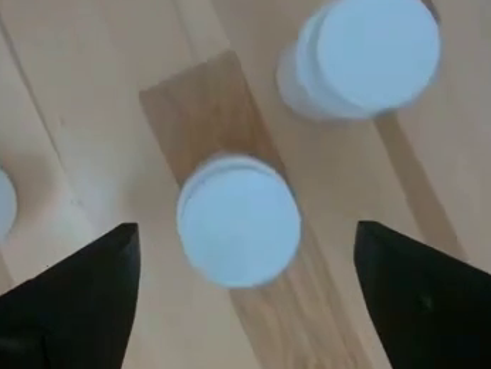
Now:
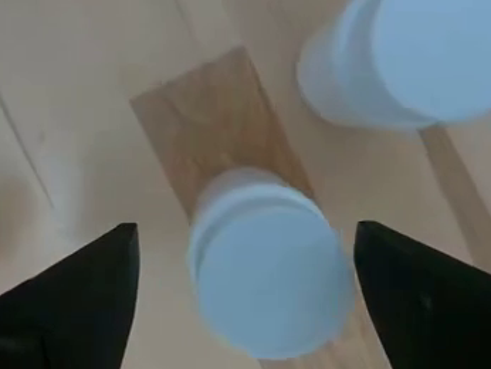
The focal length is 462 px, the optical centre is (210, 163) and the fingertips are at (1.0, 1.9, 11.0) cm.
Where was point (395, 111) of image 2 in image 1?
[346, 105]
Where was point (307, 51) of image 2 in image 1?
[283, 57]
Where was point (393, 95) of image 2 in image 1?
[340, 92]
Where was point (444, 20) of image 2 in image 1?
[373, 35]
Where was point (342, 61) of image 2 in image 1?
[303, 64]
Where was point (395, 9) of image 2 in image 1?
[337, 26]
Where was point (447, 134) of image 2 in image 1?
[398, 124]
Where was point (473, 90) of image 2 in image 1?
[394, 85]
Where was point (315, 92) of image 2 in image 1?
[288, 90]
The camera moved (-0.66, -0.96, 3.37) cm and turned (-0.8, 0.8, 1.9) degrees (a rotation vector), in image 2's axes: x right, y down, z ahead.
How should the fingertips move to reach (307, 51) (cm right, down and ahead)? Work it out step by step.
Same point in image 1: (283, 57)
Lens distortion: small
With the camera's turn undone = (283, 57) rotated by (0.8, -0.8, -1.9) degrees = (273, 48)
Parallax in x = 273 − 307 = -34 px
Pixels from centre = 273 − 210 = 63 px
Depth = (focal length × move right − pixels from centre × move ahead) ÷ parallax = (462 × (-0.66) − 63 × 3.37) ÷ (-34) = (-304.92 − 212.31) ÷ (-34) = -517.23 ÷ (-34) = 15.2 cm
Right of the camera = (x − centre x) × depth ÷ focal length = (307 − 210) × 15.2 ÷ 462 = 3.2 cm
Down from the camera = (y − centre y) × depth ÷ focal length = (51 − 163) × 15.2 ÷ 462 = -3.7 cm
Offset = (right, down, depth) − fingertips = (3.2, -3.7, 15.2) − (1.0, 1.9, 11.0) = (2.2, -5.6, 4.2) cm
Between the fingers? no
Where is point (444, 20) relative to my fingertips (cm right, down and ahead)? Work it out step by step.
Same point in image 1: (373, 35)
Lens distortion: small
With the camera's turn undone = (373, 35) rotated by (0.8, -0.8, -1.9) degrees = (362, 23)
Parallax in x = 362 − 444 = -82 px
Pixels from centre = 362 − 210 = 152 px
Depth = (focal length × move right − pixels from centre × move ahead) ÷ parallax = (462 × (-0.66) − 152 × 3.37) ÷ (-82) = (-304.92 − 512.24) ÷ (-82) = -817.16 ÷ (-82) = 10.0 cm
Right of the camera = (x − centre x) × depth ÷ focal length = (444 − 210) × 10.0 ÷ 462 = 5.1 cm
Down from the camera = (y − centre y) × depth ÷ focal length = (20 − 163) × 10.0 ÷ 462 = -3.1 cm
Offset = (right, down, depth) − fingertips = (5.1, -3.1, 10.0) − (1.0, 1.9, 11.0) = (4.1, -5.0, -1.0) cm
Between the fingers? no
